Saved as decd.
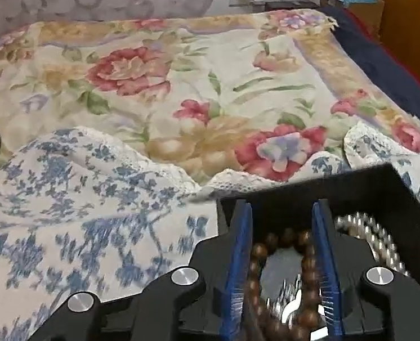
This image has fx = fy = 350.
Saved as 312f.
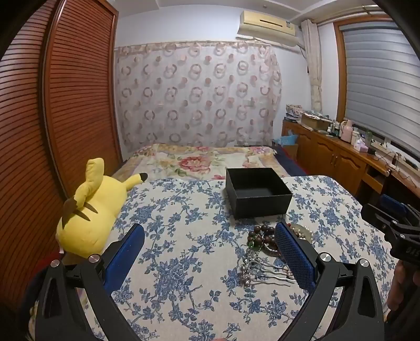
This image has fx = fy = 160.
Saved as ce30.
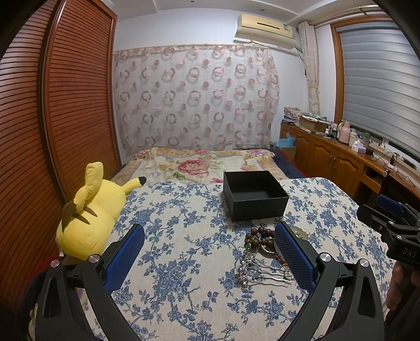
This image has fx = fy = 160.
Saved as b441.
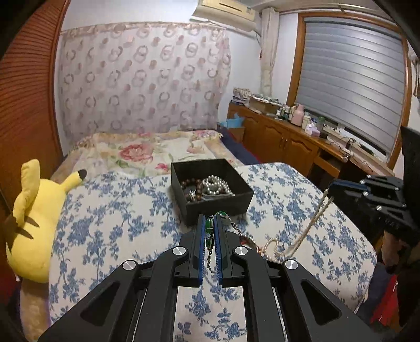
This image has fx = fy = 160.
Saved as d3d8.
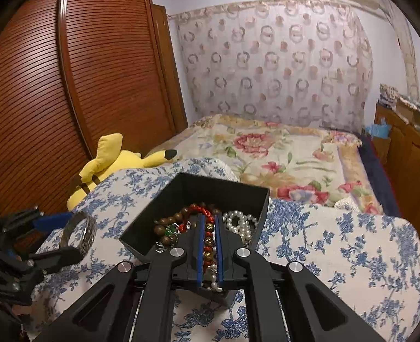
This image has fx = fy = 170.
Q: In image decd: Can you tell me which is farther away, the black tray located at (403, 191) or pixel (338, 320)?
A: The black tray located at (403, 191).
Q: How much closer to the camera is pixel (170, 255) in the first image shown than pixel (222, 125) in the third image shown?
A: 191.4 centimeters.
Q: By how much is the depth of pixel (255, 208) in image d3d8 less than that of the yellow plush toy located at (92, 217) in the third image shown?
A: 26.0 centimeters.
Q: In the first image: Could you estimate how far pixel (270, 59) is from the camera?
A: 102.6 centimeters.
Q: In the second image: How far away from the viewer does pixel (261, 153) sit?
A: 145.0 centimeters.
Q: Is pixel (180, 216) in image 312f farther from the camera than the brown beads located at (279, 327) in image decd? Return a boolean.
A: True
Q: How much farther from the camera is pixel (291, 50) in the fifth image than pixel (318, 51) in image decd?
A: 25.1 centimeters.
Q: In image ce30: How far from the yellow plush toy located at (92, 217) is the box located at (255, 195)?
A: 56.0 centimeters.
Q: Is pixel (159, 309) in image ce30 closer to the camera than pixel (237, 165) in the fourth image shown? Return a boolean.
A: True
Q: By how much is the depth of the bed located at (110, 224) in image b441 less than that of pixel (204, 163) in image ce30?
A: 109.5 centimeters.
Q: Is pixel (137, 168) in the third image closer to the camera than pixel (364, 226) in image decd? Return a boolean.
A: False
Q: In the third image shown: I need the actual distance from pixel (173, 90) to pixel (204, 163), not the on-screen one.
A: 123.9 centimeters.
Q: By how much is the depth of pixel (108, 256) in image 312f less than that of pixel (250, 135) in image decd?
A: 68.4 centimeters.
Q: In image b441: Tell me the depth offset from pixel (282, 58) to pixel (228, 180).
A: -121.6 centimeters.
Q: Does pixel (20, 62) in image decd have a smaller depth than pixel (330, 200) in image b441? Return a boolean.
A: False
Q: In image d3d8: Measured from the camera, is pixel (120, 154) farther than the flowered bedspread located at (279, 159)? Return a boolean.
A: False
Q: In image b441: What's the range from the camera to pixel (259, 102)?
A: 170.8 centimeters.
